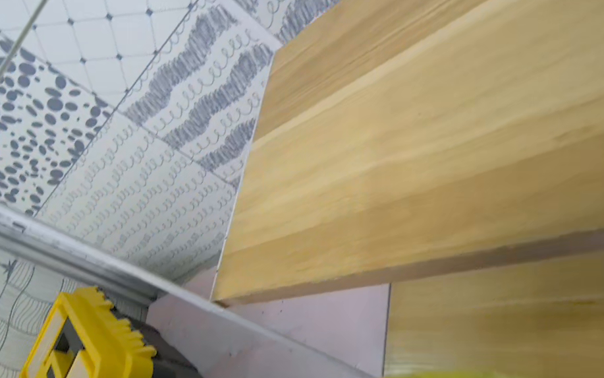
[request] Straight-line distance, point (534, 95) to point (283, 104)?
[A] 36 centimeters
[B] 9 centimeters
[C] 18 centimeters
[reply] [C]
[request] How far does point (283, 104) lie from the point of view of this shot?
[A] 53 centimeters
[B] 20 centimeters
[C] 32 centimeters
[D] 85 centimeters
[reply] [C]
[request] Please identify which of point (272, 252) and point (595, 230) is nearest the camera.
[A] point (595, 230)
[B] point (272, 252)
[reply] [A]
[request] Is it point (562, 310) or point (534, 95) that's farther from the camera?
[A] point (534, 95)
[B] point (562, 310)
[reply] [B]
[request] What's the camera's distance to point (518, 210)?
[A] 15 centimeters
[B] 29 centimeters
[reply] [A]
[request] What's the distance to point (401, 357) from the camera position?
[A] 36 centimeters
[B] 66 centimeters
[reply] [A]
